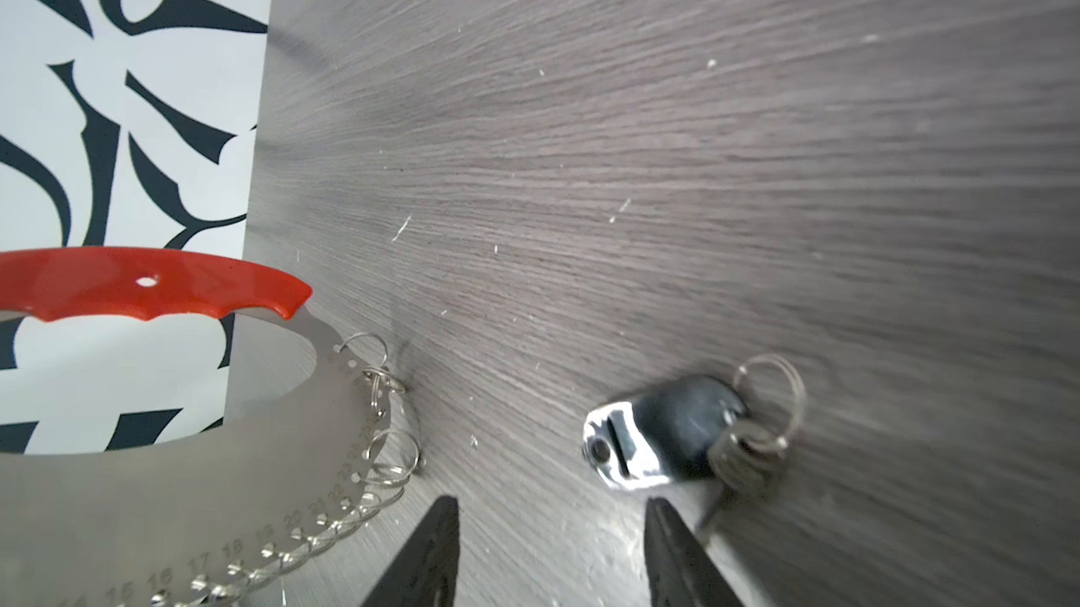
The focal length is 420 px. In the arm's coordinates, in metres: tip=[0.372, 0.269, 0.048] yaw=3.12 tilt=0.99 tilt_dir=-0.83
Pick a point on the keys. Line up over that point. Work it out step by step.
Keys: at (676, 438)
Where the gripper would land: (623, 489)
Error right in the image ≈ 0.018 m
Error up in the image ≈ 0.014 m
Image right, in the arm's axes = (cos(yaw), sin(yaw)) = (cos(3.12), sin(3.12)) = (-1.000, 0.022)
Image up, in the arm's axes = (-sin(yaw), cos(yaw)) = (-0.022, -1.000)
Move = error right × image right + error up × image up = 0.018 × (-1.000, 0.022) + 0.014 × (-0.022, -1.000) = (-0.018, -0.014) m
New position = tip + move = (0.372, 0.269) + (-0.018, -0.014) = (0.354, 0.255) m
Distance to move = √((-0.018)² + (-0.014)²) = 0.023 m
Lined up before the move (within 0.02 m)? 0.023 ≥ 0.02, so no
